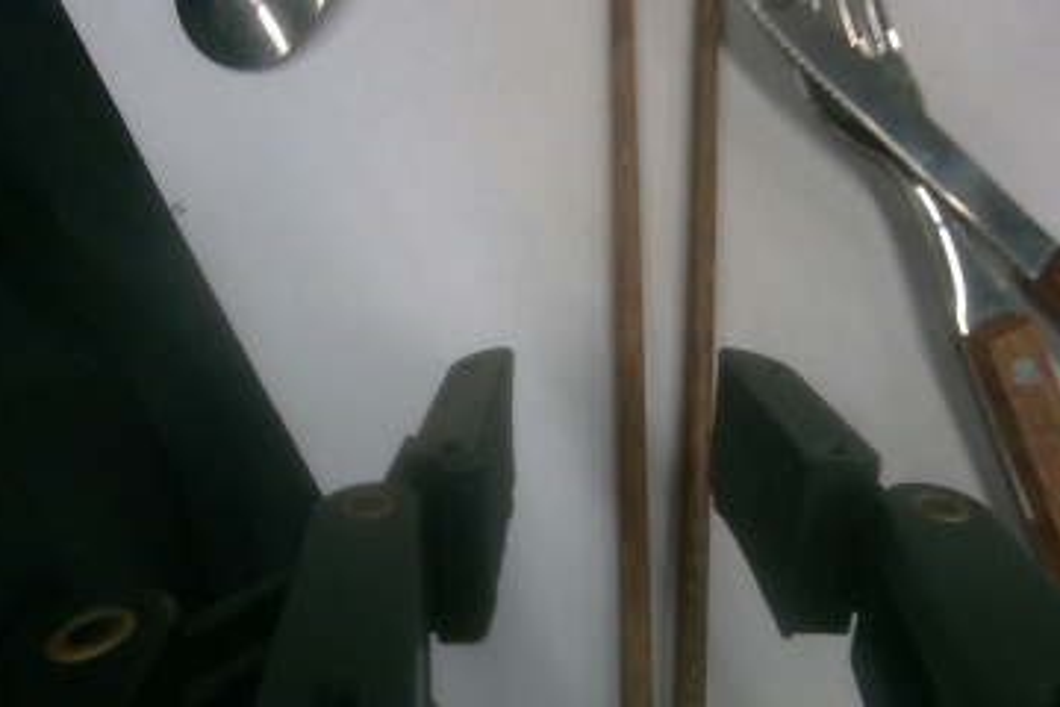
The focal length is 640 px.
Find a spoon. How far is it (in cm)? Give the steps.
Position in the image: (245, 33)
Edges: (189, 35), (304, 35)
Span in pixels = 304 − 189 = 115 px
Real span ≈ 2.7 cm
Depth = focal length × real span / span in pixels = 640 × 2.7 / 115 = 15.0 cm
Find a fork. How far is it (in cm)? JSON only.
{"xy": [1049, 466], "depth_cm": 12.7}
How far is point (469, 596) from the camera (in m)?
0.07
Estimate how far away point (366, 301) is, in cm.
14.4
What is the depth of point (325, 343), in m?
0.14
